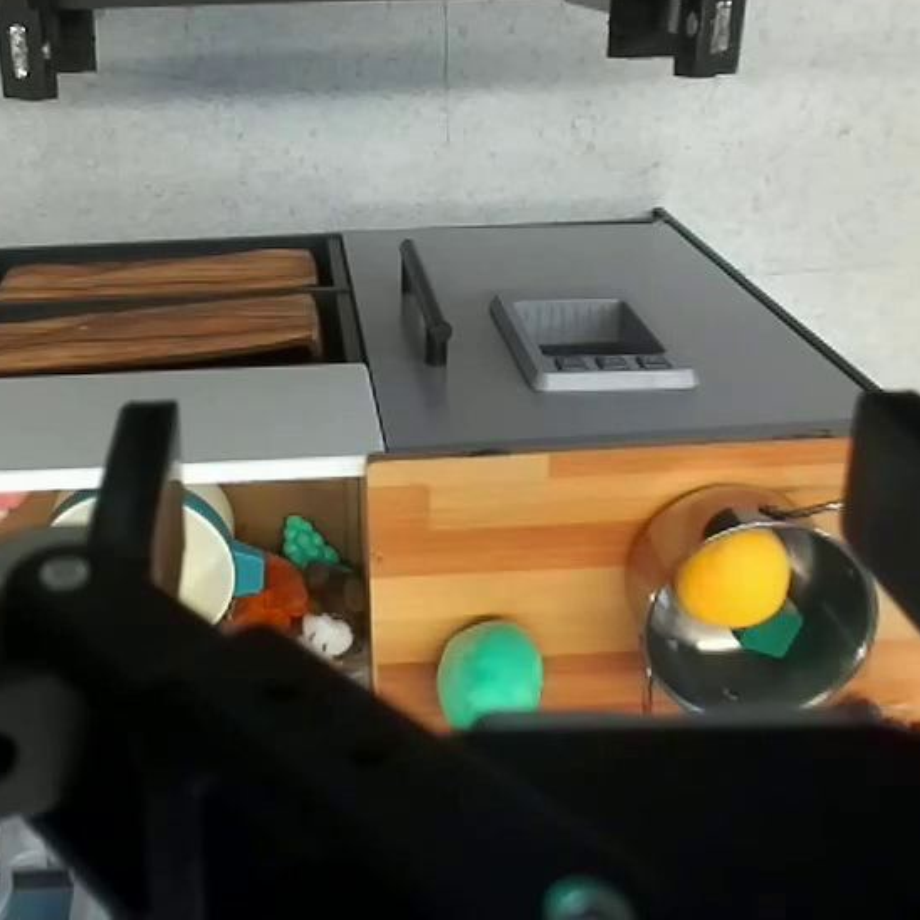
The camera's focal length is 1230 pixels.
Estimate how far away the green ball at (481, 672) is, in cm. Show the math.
Physical span: about 6.4 cm
Opposite edges: (436, 684), (540, 657)
Apparent span = sqrt((540 - 436)^2 + (684 - 657)^2) = 107 px
Depth = focal length * physical span / apparent span = 1230 * 6.4 / 107 = 73.6 cm
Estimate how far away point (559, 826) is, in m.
0.08
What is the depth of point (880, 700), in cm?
75.4
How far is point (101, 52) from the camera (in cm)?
121.5
